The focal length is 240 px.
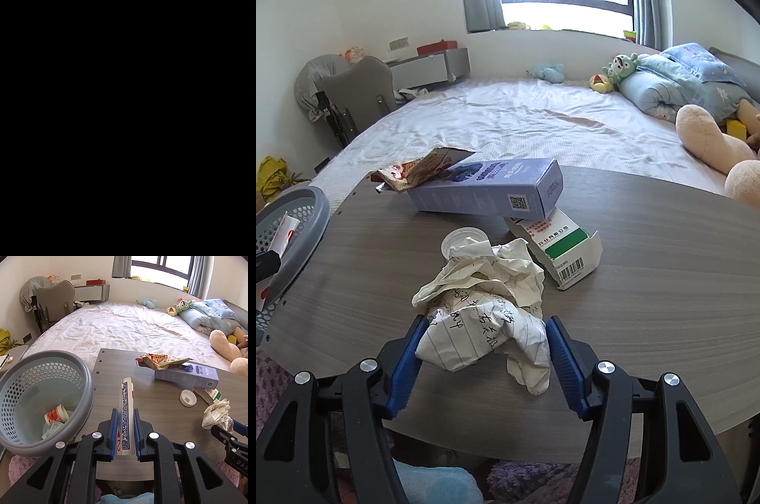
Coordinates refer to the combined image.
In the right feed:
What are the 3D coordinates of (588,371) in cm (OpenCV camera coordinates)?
(2.9, 4.1, 7.2)

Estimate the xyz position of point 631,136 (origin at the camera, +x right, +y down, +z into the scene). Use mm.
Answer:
(397, -364, 618)

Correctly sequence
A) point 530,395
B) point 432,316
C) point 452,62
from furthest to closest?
point 452,62, point 530,395, point 432,316

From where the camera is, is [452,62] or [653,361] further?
[452,62]

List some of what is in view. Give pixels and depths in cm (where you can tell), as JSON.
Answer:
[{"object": "open green-and-white carton", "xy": [564, 248], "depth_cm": 16.7}, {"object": "crumpled paper", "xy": [484, 310], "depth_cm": 10.0}, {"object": "torn snack wrapper", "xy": [418, 171], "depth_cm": 19.6}, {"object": "bed", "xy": [518, 111], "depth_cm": 74.8}, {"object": "lavender box", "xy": [487, 185], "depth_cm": 17.4}, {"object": "white lid", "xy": [462, 240]}]

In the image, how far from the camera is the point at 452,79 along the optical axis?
1079 mm

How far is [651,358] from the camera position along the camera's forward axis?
5.34 inches

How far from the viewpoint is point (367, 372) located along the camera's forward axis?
61mm

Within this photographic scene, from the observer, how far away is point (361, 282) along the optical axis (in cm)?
18.8

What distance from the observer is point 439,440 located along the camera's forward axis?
108 mm

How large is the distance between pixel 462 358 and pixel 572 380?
0.156 feet

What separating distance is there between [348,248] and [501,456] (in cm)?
24.3

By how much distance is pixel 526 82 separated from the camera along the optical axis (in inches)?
45.82

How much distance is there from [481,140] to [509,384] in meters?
0.595

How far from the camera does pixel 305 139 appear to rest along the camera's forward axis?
1038 mm

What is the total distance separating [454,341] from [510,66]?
180.3 cm

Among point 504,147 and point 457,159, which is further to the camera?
point 504,147

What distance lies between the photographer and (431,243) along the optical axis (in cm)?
21.4
